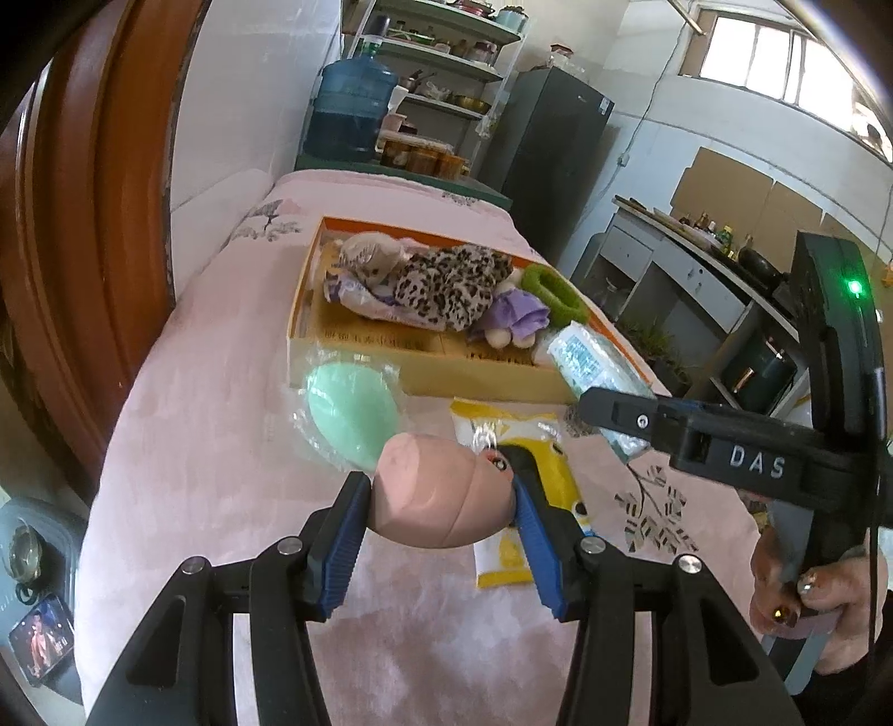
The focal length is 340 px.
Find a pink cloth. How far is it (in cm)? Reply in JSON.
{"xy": [185, 447], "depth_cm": 13.4}
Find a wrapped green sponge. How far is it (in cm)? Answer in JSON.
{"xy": [351, 413], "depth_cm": 14.9}
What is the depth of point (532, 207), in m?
2.091
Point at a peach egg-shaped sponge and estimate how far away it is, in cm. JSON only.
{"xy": [440, 500], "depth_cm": 9.5}
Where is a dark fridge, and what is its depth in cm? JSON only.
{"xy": [552, 162], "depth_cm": 185.6}
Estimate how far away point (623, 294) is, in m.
1.483
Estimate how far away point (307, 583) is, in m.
0.062
